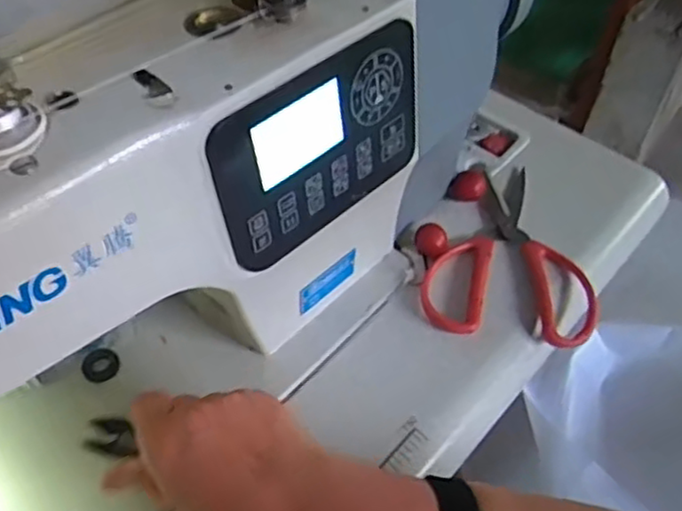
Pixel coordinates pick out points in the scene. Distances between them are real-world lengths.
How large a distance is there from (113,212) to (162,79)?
0.223 ft

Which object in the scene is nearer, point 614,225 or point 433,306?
point 433,306

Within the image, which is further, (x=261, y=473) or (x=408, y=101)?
(x=408, y=101)

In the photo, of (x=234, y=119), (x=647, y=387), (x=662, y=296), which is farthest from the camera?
(x=662, y=296)

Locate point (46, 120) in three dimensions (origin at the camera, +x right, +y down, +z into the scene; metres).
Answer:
(-0.130, -0.060, 0.307)

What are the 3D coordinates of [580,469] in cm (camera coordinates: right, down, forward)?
(23.2, 20.8, 66.1)

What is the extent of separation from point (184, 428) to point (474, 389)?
0.214 meters

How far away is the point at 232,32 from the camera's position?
353 mm

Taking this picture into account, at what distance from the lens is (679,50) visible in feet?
4.853

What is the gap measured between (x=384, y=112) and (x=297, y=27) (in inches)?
3.12

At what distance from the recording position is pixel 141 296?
0.355m

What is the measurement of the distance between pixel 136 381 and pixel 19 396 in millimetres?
74

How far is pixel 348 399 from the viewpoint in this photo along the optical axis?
0.465m

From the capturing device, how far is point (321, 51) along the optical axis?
0.355 metres

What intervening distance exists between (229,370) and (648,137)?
1.492 metres

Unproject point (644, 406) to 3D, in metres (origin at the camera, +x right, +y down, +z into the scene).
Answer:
(0.329, 0.164, 0.737)

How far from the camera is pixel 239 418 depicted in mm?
383

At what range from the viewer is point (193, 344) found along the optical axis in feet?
1.646

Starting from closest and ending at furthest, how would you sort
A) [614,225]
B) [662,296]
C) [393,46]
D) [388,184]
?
[393,46], [388,184], [614,225], [662,296]

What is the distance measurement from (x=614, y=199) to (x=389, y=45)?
354mm

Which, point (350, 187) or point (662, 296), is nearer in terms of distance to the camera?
point (350, 187)

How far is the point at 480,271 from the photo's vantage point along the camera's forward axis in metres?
0.539

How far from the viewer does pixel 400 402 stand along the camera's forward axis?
0.469m
